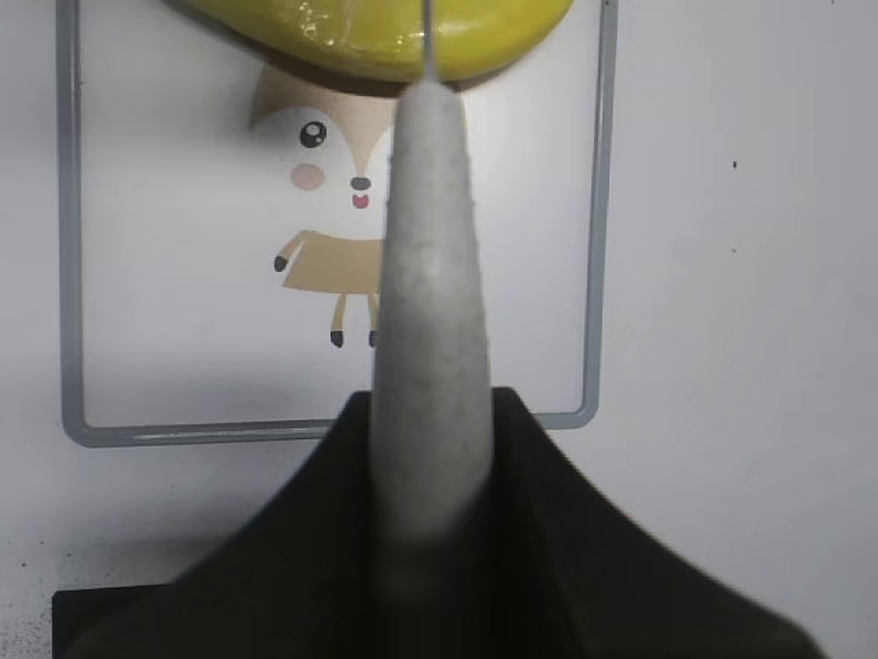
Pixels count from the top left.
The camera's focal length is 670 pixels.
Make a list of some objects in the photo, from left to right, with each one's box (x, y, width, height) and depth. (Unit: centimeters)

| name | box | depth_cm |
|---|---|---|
| white cutting board | [80, 0, 521, 427] | 27.4 |
| yellow banana | [188, 0, 384, 81] | 25.0 |

